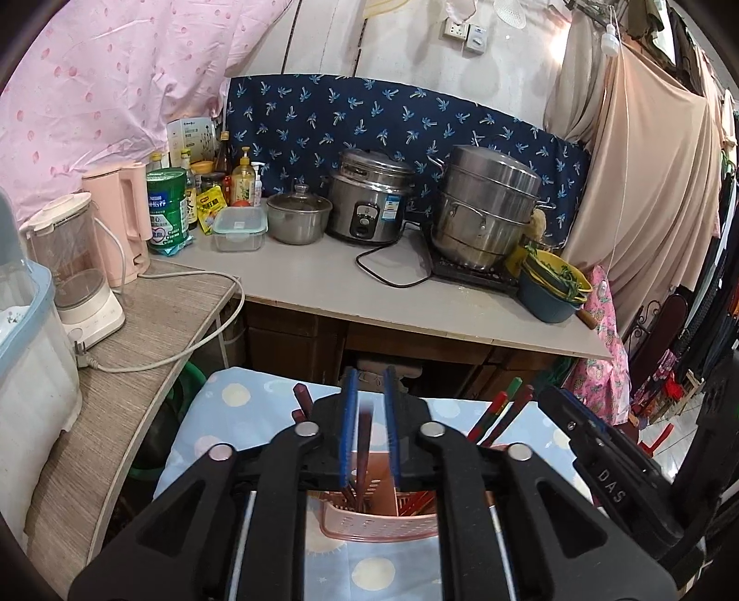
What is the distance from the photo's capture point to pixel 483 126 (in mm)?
835

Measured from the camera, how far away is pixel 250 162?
3.217 ft

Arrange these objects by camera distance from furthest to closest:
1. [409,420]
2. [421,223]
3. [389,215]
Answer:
[421,223], [389,215], [409,420]

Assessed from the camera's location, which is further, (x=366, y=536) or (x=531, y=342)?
(x=531, y=342)

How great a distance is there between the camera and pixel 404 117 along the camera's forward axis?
842mm

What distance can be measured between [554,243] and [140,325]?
4.242ft

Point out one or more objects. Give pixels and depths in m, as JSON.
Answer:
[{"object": "green tin", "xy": [167, 210], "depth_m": 0.533}, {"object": "dark blue leafy cloth", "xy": [369, 120], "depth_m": 0.857}, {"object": "grey counter", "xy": [351, 296], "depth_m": 0.626}]

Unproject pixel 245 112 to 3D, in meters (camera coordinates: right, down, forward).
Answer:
(-0.481, -0.721, 0.840)

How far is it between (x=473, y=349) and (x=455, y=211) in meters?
0.39

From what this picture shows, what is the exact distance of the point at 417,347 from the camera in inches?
29.86

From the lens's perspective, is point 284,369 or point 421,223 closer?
point 284,369

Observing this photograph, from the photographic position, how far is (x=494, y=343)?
606 millimetres

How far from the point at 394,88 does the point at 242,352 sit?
1015 millimetres

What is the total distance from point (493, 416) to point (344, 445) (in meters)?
0.20

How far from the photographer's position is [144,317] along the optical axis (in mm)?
386

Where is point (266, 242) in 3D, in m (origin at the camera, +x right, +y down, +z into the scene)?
(-0.292, -0.159, 0.748)

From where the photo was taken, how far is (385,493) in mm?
247

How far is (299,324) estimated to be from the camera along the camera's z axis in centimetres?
74.9
